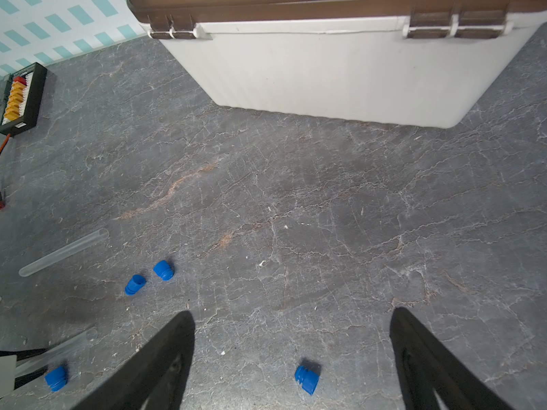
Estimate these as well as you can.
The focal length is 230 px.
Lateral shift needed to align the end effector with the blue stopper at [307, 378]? Close to 15 millimeters to the right.
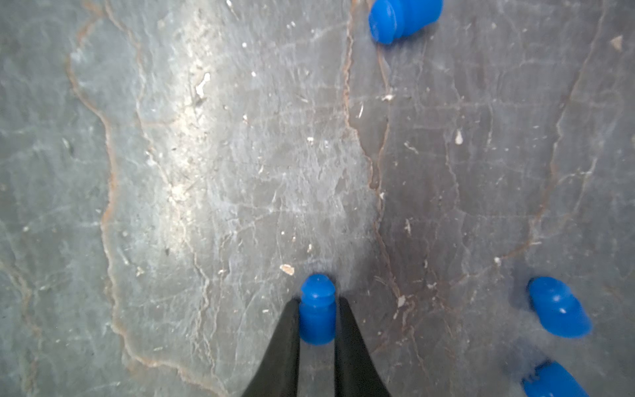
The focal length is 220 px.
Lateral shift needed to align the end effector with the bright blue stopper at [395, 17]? Close to 27 millimeters to the right.
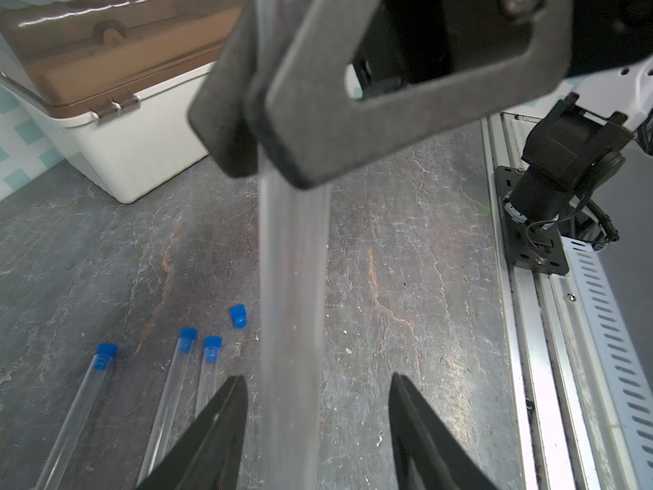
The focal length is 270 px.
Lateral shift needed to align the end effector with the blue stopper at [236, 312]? Close to 87 millimeters to the left.
